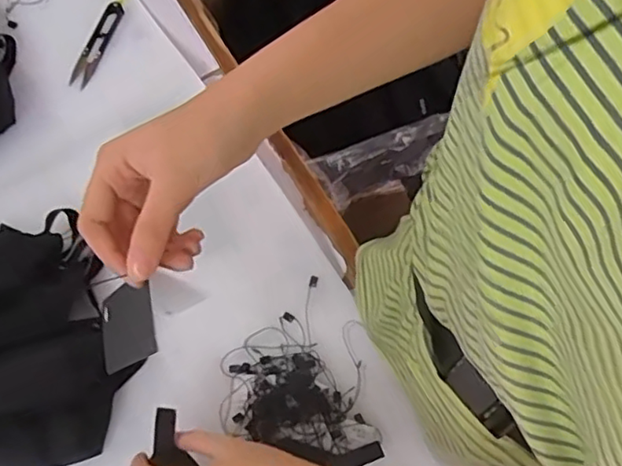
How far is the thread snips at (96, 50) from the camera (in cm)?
65.4
